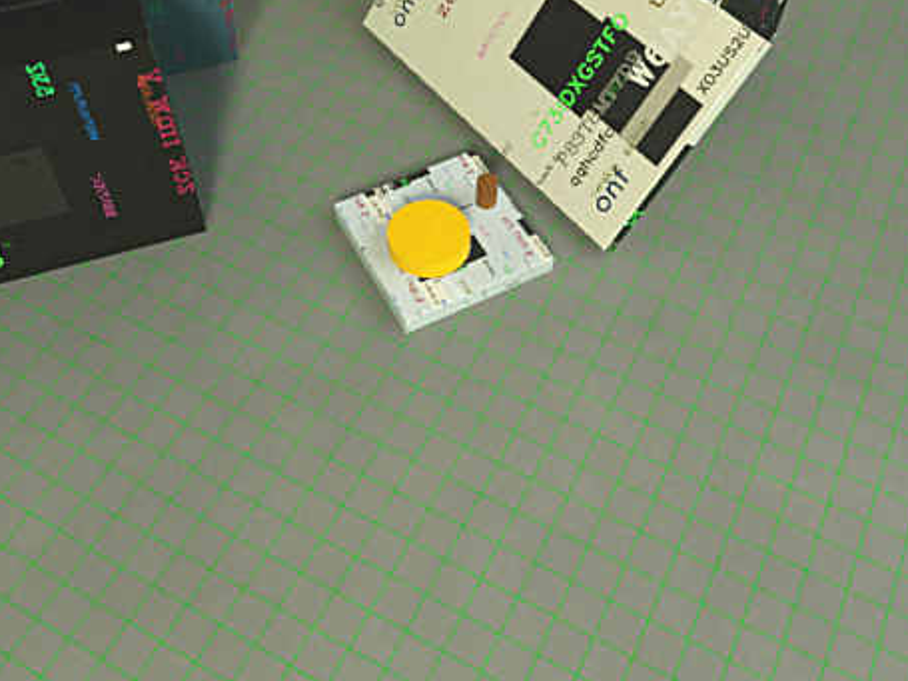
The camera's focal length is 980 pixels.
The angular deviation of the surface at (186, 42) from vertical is 29°.
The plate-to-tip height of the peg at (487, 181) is 13 millimeters.
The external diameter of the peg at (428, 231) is 34 millimeters.
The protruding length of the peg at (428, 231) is 8 millimeters.
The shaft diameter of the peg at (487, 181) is 9 millimeters.
